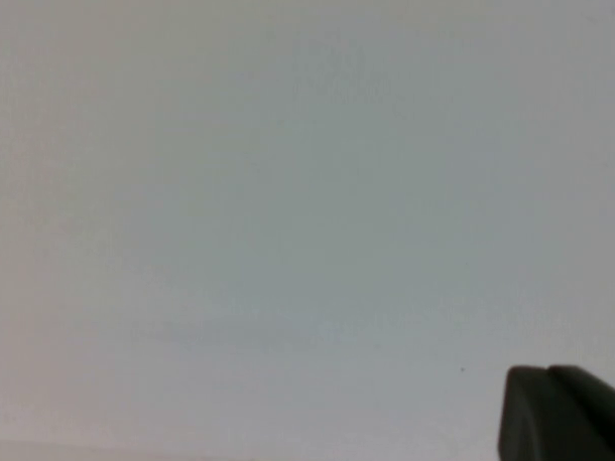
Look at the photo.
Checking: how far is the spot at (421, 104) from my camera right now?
approx. 466 millimetres

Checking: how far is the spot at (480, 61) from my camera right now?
approx. 457 millimetres

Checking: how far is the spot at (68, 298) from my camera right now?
approx. 520 millimetres

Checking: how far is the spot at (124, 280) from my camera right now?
approx. 515 millimetres

